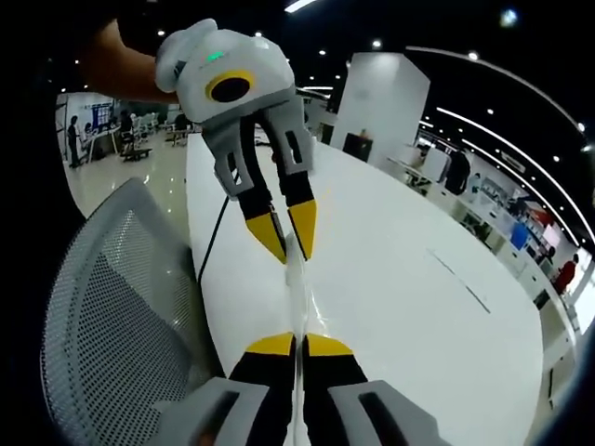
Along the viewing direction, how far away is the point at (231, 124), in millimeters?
I'd estimate 131 millimeters.
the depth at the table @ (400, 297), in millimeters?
Its depth is about 325 millimeters.
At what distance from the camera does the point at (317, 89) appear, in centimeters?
About 418.8 centimeters from the camera.
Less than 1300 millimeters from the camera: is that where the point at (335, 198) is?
Yep.
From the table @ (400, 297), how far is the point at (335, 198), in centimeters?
I get 39.9 centimeters.
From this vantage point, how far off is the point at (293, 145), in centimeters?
Around 14.1 centimeters.
